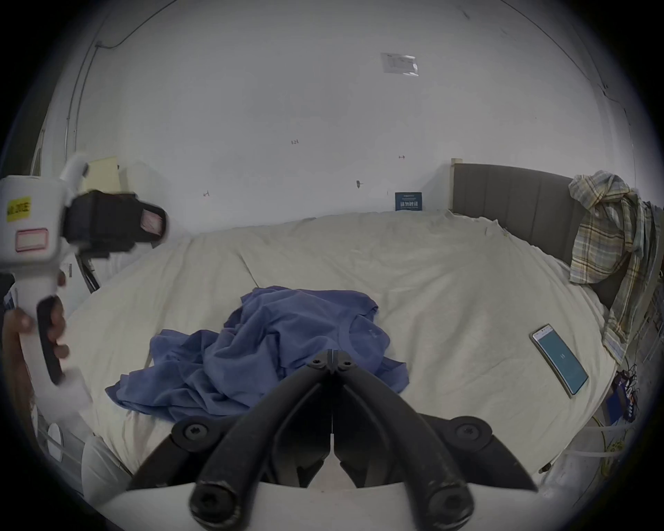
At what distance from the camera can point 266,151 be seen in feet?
3.229

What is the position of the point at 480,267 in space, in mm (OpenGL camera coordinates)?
(395, -5, -429)

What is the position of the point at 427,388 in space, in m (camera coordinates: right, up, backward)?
(0.128, -0.164, -0.211)

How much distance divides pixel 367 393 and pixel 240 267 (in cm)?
59.0

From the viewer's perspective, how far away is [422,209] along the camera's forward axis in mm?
1130

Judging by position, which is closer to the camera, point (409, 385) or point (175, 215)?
point (409, 385)

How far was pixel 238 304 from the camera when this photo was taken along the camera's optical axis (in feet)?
1.340

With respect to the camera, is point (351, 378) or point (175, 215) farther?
point (175, 215)

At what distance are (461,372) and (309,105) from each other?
4.201ft

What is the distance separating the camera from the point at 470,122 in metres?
0.849

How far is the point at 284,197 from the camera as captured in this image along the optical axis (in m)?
1.109

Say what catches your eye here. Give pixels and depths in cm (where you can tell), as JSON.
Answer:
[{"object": "creased cream sheet", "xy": [450, 273], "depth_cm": 43.0}, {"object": "plaid shirt", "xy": [607, 231]}, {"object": "grey padded headboard", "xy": [510, 193]}, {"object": "phone", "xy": [558, 359]}]

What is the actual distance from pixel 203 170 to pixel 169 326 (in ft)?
3.664

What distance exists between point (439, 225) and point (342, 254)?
1.574ft

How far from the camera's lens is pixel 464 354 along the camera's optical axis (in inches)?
9.57

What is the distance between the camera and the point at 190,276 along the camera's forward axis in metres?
0.550

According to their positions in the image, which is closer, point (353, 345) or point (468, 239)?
point (353, 345)

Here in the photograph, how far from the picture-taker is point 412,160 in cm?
100.5
